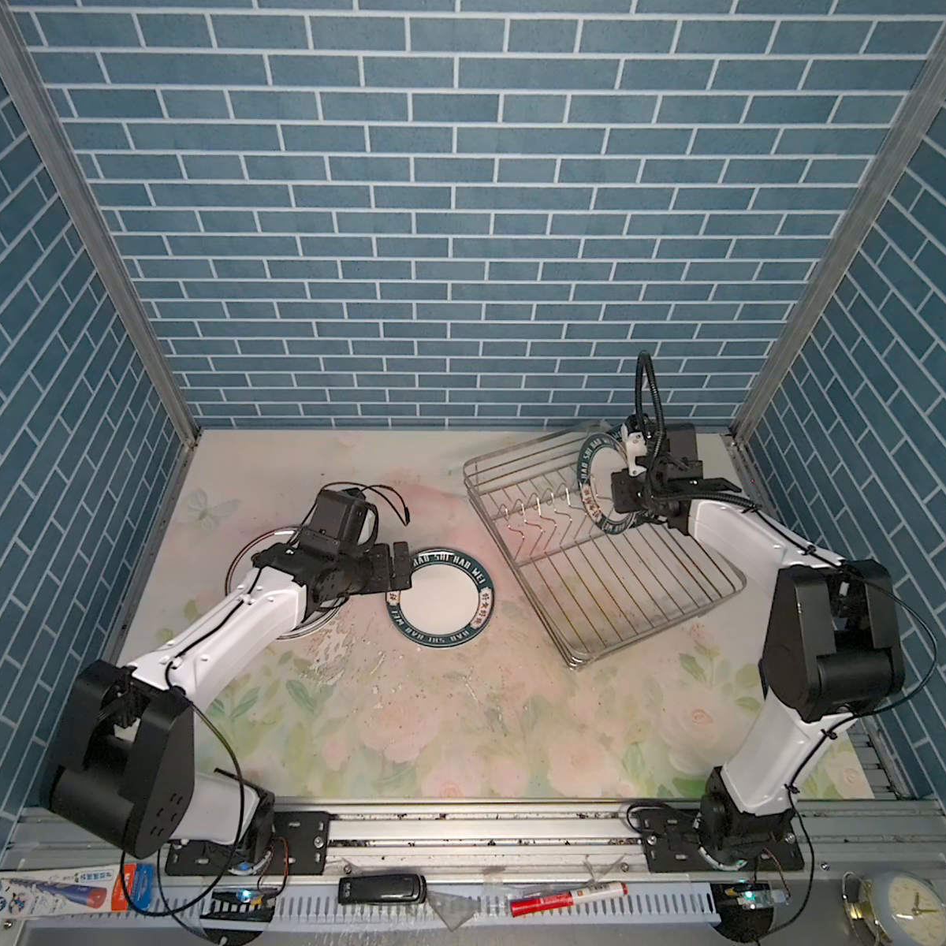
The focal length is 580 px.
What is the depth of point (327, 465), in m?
1.183
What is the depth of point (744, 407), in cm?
122.2
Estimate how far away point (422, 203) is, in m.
0.899
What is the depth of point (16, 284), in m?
0.769
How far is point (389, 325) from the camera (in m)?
1.070
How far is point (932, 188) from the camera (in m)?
0.797
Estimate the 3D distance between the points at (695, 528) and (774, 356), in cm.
62.2
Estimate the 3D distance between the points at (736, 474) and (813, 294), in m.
0.361
